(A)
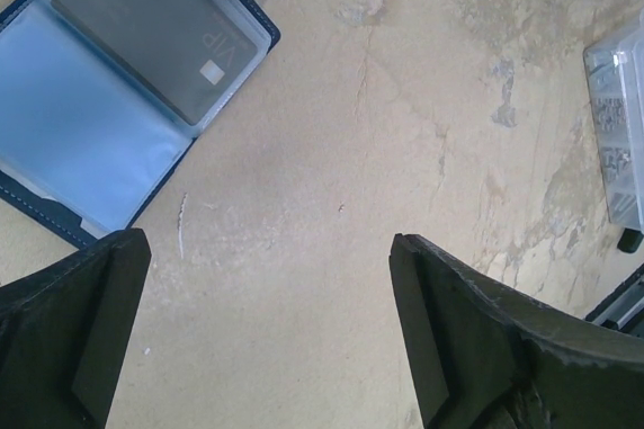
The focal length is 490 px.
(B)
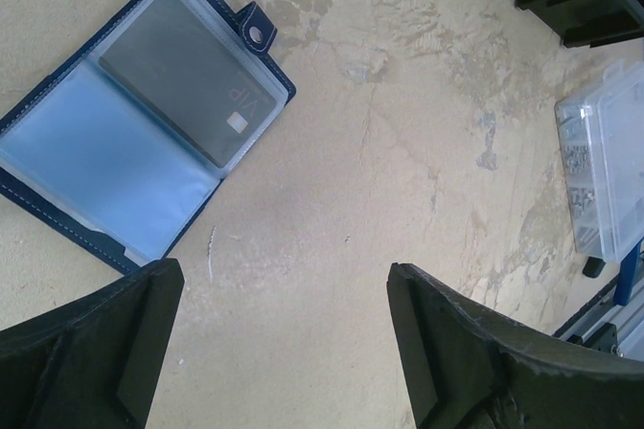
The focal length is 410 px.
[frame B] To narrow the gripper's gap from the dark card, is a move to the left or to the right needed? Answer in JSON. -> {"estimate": "left"}
